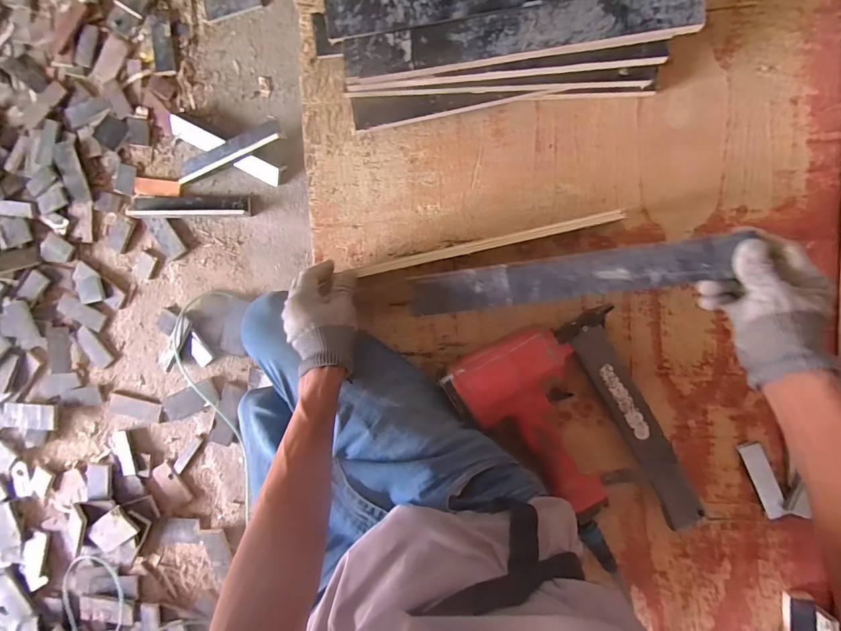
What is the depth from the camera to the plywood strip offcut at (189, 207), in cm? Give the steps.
Edges: (127, 208), (252, 205)
Actual span across the view ≈ 38.9 cm
Span in the image = √((252 − 127)² + (208 − 205)²) = 125 px
Focal length ≈ 400 px
Distance from the camera = focal length × actual span / span in the image = 400 × 38.9 / 125 = 124.5 cm
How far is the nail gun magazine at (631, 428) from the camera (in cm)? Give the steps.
Edges: (585, 329), (692, 525)
Actual span across the view ≈ 28.4 cm
Span in the image = √((692 − 585)² + (525 − 329)²) = 223 px
Distance from the camera = focal length × actual span / span in the image = 400 × 28.4 / 223 = 50.9 cm
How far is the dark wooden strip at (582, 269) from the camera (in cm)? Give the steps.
Edges: (411, 297), (733, 256)
Actual span across the view ≈ 36.7 cm
Span in the image = √((733 − 411)² + (297 − 256)²) = 325 px
Distance from the camera = focal length × actual span / span in the image = 400 × 36.7 / 325 = 45.2 cm
